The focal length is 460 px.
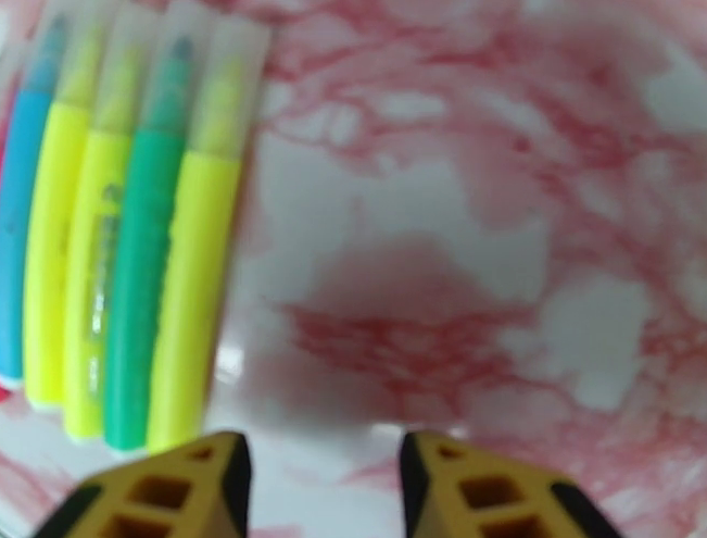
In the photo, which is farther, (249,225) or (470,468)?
(249,225)

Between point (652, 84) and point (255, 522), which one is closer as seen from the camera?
point (652, 84)

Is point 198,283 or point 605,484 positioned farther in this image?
point 605,484

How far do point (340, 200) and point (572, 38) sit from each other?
0.08m

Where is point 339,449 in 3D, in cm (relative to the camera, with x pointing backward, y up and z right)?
(-12.8, -5.4, -0.4)

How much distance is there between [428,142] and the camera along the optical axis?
11.3 centimetres

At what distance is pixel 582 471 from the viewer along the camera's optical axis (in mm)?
129

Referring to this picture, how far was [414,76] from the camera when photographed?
4.31 inches

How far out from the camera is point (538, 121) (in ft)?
0.36

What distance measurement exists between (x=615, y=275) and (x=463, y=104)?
0.07 m

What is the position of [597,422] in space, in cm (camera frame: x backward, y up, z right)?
(-12.6, -5.2, 8.1)

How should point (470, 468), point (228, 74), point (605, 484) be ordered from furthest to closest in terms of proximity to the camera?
point (605, 484) → point (228, 74) → point (470, 468)

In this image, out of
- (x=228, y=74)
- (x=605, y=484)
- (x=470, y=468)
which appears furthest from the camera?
(x=605, y=484)

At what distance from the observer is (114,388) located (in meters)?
0.11

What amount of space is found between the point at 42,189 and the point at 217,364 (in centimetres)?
7.2

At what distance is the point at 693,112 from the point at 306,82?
0.409ft

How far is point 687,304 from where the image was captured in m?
0.12

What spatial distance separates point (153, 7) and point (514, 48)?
0.340 feet

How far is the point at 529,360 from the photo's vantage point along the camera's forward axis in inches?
4.81

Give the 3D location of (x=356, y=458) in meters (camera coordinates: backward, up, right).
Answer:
(-0.128, -0.057, 0.001)

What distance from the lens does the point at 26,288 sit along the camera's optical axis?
4.34 inches

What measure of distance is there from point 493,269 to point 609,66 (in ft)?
0.23

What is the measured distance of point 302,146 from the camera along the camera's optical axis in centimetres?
11.3
